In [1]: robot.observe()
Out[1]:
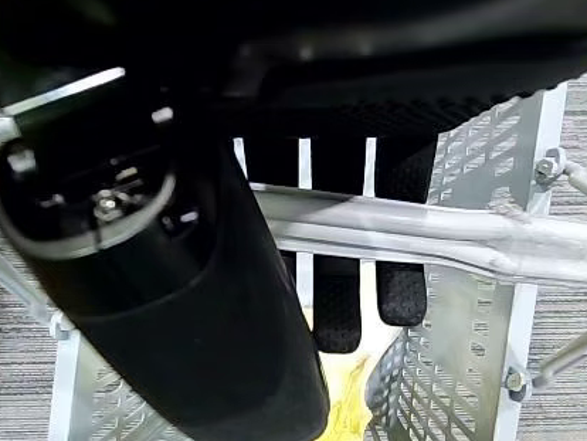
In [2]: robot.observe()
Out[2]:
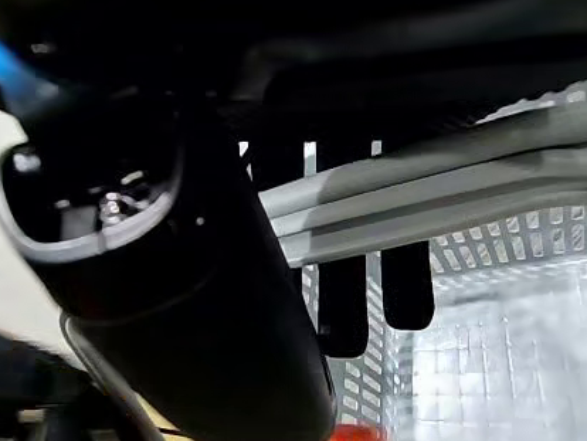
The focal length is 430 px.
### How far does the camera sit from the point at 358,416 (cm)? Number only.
32.3

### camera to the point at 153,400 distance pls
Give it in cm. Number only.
7.3

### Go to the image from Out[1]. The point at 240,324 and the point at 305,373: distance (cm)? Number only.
2.5

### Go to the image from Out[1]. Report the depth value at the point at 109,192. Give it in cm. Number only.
5.6

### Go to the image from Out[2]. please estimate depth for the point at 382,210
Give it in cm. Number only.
9.6

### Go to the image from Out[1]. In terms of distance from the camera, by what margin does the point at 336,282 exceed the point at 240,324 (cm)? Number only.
6.2

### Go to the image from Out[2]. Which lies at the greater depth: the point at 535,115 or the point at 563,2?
point at 535,115

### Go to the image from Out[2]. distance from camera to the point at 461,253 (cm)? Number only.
36.8

